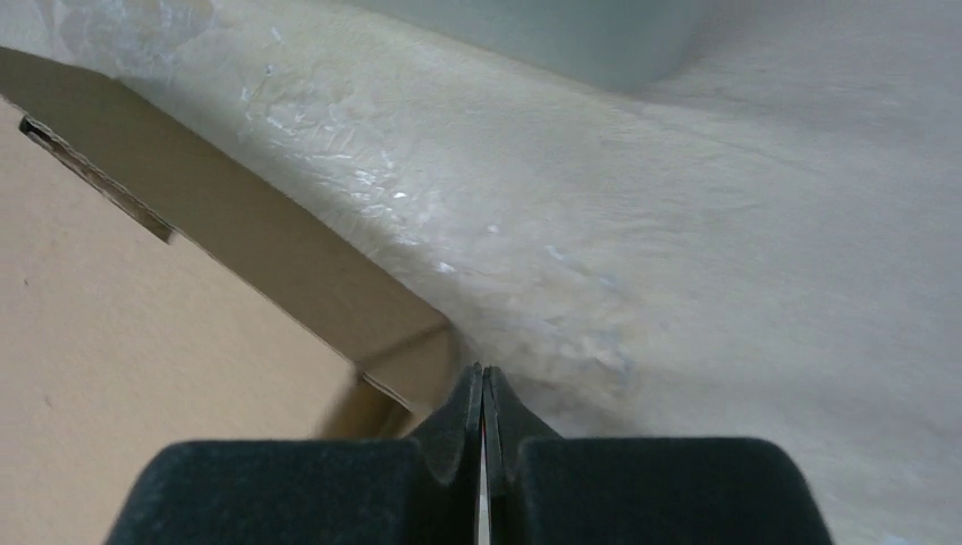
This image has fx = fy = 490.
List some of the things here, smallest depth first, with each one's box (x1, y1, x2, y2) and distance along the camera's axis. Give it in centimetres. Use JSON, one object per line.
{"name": "pale green plastic container", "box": [349, 0, 710, 91], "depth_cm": 15.0}
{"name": "brown cardboard box", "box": [0, 48, 456, 544], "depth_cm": 15.8}

